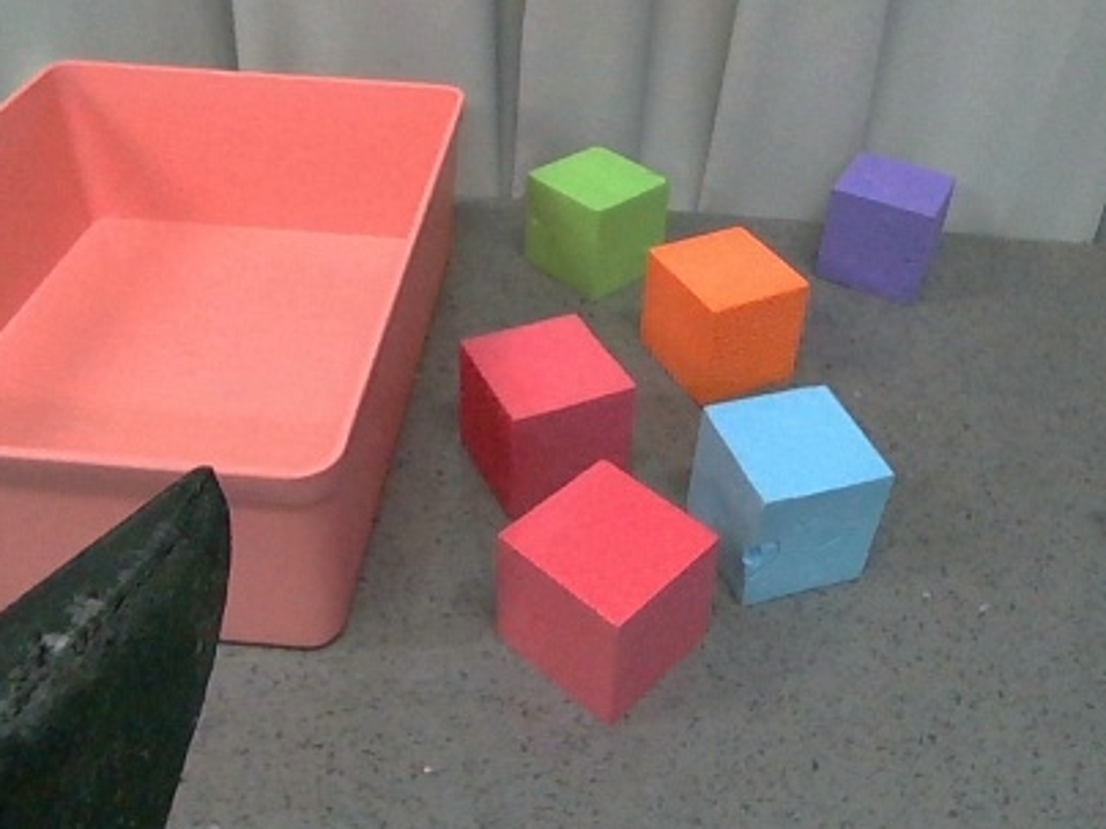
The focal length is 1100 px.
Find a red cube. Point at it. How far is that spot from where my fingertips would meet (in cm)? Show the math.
Where the fingertips would meet: pixel (687, 509), depth: about 10.2 cm
Red cube: pixel (606, 567), depth: about 38.6 cm
Forward = object depth - fingertip depth = 38.6 - 10.2 = 28.4 cm
Right of the fingertips: about 0.0 cm
Down from the fingertips: about 7.2 cm
Straight-line distance = sqrt(forward^2 + right^2 + down^2) = sqrt(28.4^2 + 0.0^2 + 7.2^2) = 29.3 cm
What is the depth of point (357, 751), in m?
0.385
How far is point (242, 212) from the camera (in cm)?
67.7
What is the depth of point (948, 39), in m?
0.662
